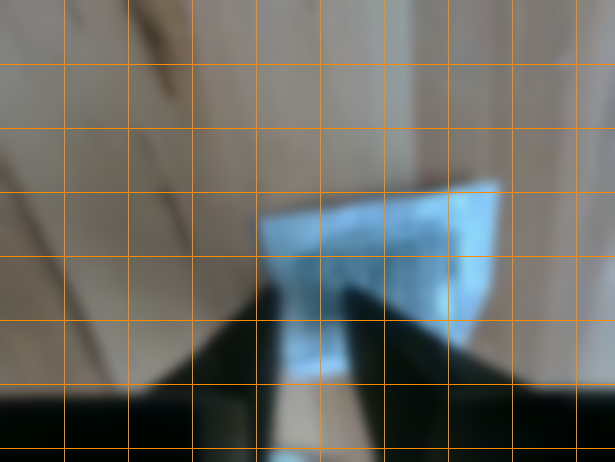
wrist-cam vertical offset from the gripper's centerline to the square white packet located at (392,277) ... 0.6 centimetres up
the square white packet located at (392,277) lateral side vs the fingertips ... Right
